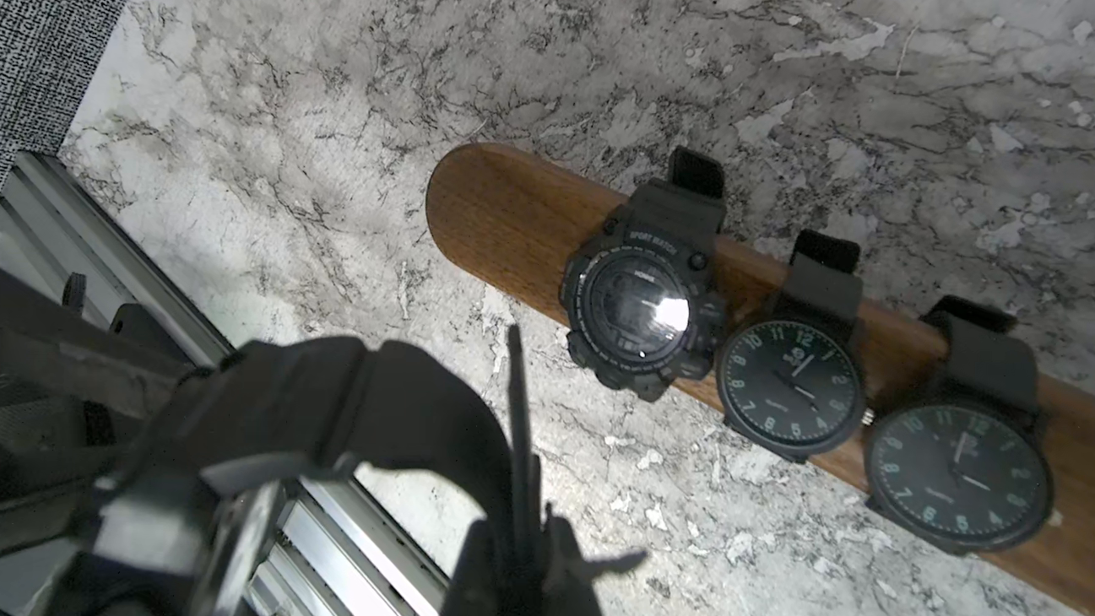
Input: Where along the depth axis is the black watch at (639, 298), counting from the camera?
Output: 18.1 cm
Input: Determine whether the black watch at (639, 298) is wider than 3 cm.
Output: yep
